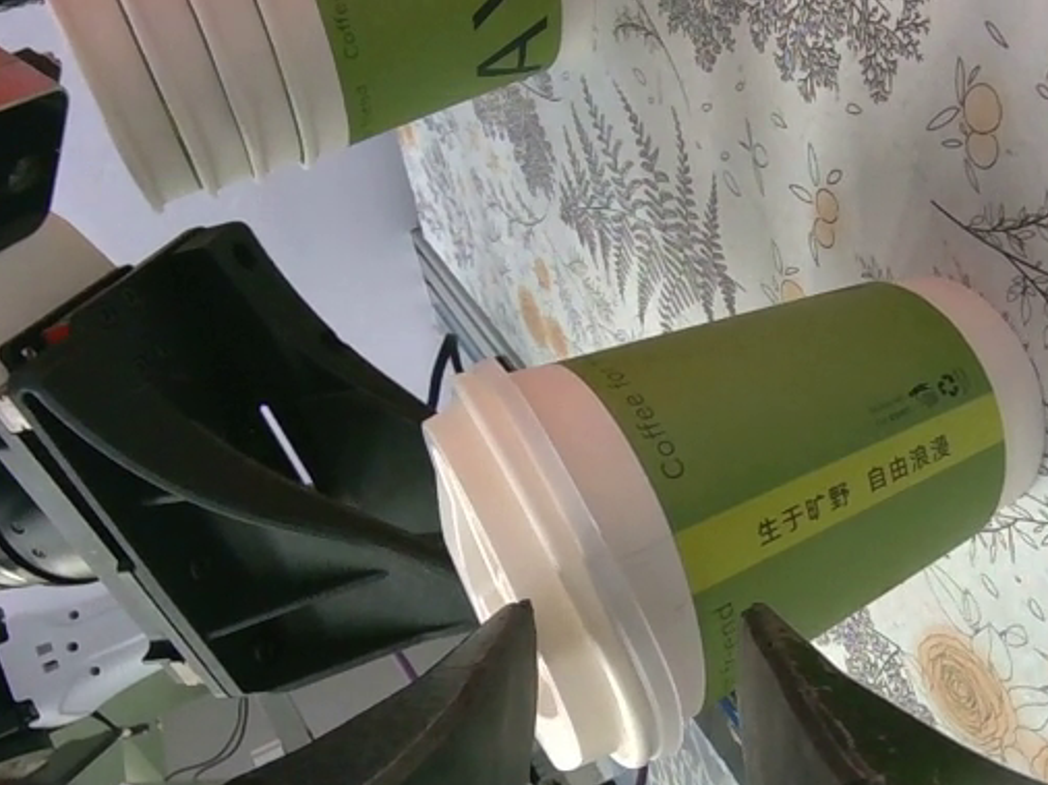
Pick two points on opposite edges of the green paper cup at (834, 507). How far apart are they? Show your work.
Physical size ≈ 12.7 cm
Endpoints: (466, 584), (1038, 465)
Apparent size = √((1038 - 466)² + (584 - 465)²) = 584 px
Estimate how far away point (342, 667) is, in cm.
23.8
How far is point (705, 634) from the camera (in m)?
0.157
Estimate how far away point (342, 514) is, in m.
0.220
